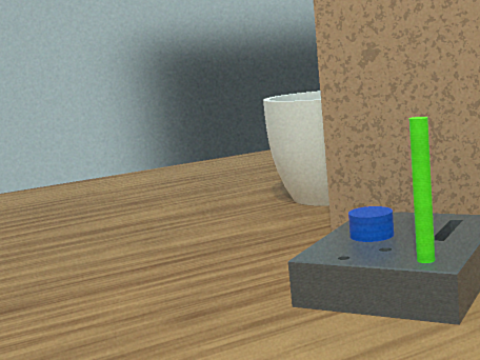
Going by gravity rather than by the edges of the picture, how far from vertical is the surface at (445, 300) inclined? 0°.
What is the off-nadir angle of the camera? 80°.
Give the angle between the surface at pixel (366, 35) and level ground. 90°.
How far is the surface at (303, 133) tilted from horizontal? 87°.
